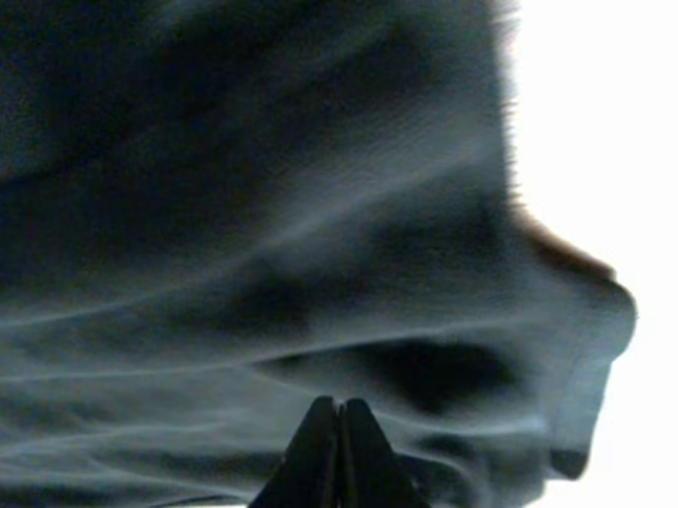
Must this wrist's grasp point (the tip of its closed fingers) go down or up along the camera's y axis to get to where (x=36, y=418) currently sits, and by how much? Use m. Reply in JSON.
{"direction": "down", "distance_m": 0.034}

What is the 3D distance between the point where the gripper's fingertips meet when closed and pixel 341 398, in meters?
0.039

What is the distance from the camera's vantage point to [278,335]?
0.117 m

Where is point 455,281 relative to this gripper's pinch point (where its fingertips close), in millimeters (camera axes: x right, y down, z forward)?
(28, -28, 12)

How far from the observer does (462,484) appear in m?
0.194

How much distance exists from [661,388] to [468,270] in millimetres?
111

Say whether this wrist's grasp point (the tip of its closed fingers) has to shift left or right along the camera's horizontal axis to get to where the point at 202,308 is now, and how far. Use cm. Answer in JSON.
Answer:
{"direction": "left", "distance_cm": 3.5}

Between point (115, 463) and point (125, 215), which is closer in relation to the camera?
point (125, 215)

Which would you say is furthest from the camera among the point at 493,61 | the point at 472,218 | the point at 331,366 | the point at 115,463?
the point at 115,463

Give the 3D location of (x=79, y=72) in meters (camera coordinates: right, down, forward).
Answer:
(-0.045, -0.031, 0.079)

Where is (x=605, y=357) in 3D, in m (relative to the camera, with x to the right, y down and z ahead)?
(0.083, 0.032, 0.142)

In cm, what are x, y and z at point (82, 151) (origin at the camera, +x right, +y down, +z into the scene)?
(-5.0, -2.0, 8.8)

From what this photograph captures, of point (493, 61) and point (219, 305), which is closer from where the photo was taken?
point (493, 61)

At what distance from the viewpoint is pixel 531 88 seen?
8.9cm

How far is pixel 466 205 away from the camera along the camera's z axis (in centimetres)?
10.1

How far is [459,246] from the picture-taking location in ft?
0.342

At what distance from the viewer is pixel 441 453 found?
0.186 m

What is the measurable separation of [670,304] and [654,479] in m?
0.137

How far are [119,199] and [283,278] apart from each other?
0.136 feet

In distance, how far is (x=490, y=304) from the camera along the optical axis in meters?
0.110

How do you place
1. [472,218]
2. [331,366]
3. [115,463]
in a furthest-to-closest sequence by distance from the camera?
[115,463] → [331,366] → [472,218]

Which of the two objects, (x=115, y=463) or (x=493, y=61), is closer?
(x=493, y=61)

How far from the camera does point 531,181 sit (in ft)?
0.341

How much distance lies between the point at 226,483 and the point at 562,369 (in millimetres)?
166

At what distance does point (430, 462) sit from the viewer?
0.193 metres

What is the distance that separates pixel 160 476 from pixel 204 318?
151 millimetres

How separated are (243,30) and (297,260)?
0.173ft
